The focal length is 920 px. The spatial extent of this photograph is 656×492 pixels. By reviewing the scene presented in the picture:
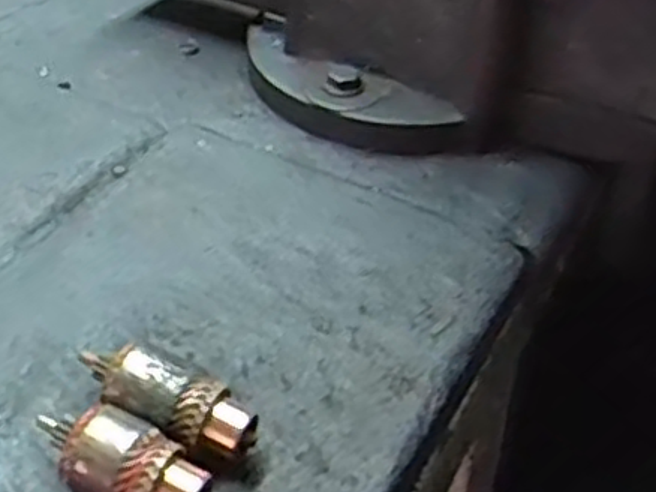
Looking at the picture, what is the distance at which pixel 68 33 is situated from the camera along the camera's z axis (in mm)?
844

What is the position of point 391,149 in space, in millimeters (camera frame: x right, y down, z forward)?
(49, -75, 717)

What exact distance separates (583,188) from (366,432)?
0.307 metres

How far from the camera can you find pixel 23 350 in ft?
1.781

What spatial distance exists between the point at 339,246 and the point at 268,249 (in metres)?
0.048

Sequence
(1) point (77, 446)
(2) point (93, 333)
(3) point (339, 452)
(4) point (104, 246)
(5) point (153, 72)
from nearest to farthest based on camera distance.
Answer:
1. (1) point (77, 446)
2. (3) point (339, 452)
3. (2) point (93, 333)
4. (4) point (104, 246)
5. (5) point (153, 72)

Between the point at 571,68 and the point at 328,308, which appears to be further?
the point at 571,68

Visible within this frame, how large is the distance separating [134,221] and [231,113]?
15.7 cm

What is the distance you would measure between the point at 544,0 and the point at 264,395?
0.342m

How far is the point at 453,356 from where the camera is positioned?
56.8cm

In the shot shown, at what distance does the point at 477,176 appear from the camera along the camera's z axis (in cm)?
69.6

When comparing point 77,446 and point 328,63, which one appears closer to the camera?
point 77,446

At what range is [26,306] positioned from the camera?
570mm

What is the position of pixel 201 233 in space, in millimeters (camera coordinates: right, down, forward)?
(-87, -9, 634)

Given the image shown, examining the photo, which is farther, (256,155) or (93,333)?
(256,155)

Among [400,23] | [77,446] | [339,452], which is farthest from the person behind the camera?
[400,23]

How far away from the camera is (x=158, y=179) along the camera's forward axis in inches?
26.72

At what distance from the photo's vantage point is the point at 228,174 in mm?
685

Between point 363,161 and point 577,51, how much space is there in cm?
17.5

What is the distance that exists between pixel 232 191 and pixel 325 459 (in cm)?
23.2

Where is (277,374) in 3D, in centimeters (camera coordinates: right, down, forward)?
(-3.0, 7.4, 54.9)

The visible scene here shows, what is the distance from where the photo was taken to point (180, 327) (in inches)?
22.37

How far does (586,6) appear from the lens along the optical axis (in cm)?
64.1
